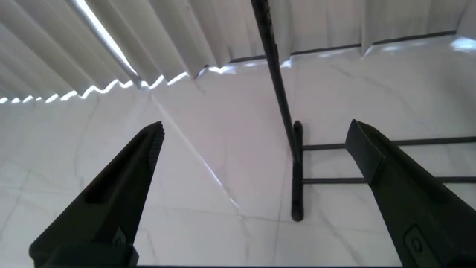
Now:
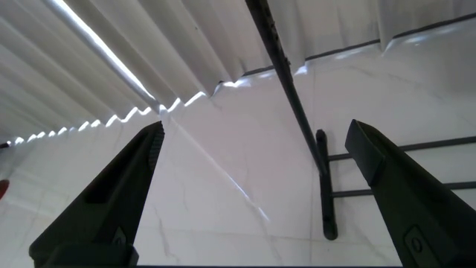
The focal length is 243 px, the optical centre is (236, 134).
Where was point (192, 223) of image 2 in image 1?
[165, 200]
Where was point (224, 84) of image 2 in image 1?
[209, 68]
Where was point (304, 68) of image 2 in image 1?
[289, 62]
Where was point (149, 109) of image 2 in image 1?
[130, 82]
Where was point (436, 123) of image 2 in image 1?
[400, 125]
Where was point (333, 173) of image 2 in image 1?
[305, 162]
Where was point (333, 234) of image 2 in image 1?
[300, 217]
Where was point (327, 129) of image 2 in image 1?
[304, 121]
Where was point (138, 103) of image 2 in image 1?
[120, 76]
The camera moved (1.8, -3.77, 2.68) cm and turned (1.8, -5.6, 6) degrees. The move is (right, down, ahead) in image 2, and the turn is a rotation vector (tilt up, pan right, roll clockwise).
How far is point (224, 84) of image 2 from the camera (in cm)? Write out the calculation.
Match in image 1: (209, 68)
Lens distortion: small
Without the rotation = (209, 68) rotated by (-1.8, 5.6, -6) degrees = (227, 78)
Parallax in y = 78 - 84 = -6 px, too small to triangulate
Depth ≈ 144.7 cm
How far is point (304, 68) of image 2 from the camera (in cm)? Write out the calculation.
Match in image 1: (289, 62)
Lens distortion: small
Without the rotation = (289, 62) rotated by (-1.8, 5.6, -6) degrees = (306, 62)
Parallax in y = 62 - 68 = -6 px, too small to triangulate
Depth ≈ 124.6 cm
